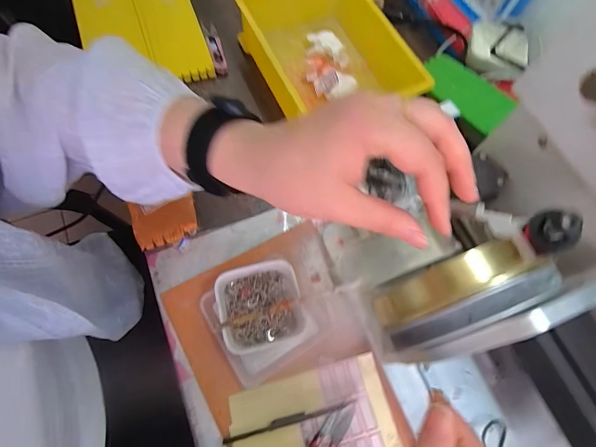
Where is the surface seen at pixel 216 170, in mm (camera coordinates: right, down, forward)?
(-53, -34, 228)

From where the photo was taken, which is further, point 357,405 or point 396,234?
point 357,405

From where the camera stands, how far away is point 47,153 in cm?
27.0

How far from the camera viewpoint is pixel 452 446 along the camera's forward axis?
17.6 centimetres

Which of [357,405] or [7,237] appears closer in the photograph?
[7,237]

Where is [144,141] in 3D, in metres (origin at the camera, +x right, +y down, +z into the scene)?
(-0.103, -0.055, 0.239)

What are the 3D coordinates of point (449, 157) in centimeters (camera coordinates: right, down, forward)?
(8.8, -3.8, 20.5)

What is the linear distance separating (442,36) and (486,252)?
47.2cm

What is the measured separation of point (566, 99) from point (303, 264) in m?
0.28

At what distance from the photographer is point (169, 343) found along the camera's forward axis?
36.4 cm

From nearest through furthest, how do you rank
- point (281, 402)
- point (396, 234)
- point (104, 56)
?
point (396, 234), point (104, 56), point (281, 402)

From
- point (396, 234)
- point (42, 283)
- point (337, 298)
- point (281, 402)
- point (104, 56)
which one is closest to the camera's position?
point (396, 234)

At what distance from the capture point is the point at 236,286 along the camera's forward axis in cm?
37.1

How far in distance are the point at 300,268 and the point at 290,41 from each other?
0.40 m

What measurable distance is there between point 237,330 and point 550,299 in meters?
0.26

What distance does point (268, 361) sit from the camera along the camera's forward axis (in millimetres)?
362

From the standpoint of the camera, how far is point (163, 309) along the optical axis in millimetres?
373

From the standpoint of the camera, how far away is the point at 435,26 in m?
0.57

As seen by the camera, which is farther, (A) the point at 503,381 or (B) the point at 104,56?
(A) the point at 503,381

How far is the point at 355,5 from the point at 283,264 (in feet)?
1.38

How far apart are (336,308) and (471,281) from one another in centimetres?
18.3

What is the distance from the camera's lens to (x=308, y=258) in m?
0.41

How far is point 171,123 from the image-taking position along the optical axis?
227 millimetres
